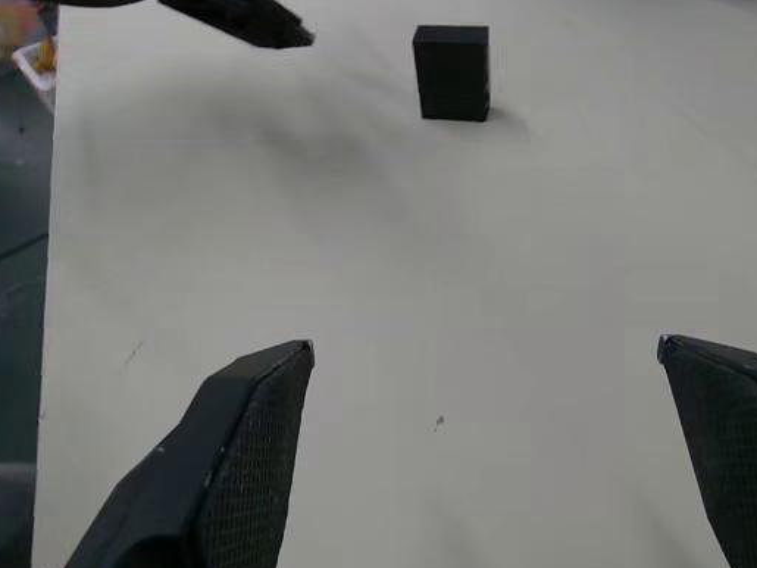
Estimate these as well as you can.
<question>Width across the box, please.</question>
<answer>4.3 cm.</answer>
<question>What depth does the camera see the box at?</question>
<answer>34.3 cm.</answer>
